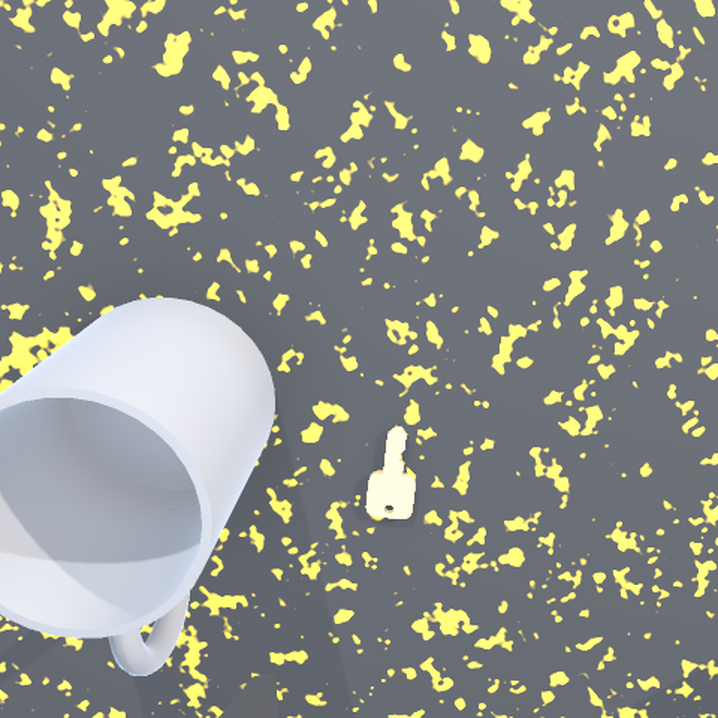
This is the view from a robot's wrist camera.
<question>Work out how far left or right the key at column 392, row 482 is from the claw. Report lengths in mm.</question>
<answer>left 53</answer>
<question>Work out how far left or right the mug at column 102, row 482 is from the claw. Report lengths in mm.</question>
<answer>left 162</answer>
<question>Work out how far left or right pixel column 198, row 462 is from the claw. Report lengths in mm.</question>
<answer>left 97</answer>
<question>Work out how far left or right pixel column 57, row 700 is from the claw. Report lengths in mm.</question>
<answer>left 199</answer>
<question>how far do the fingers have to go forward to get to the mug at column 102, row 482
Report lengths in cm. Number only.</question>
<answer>25.5</answer>
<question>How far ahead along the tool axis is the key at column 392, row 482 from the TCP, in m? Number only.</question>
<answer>0.272</answer>
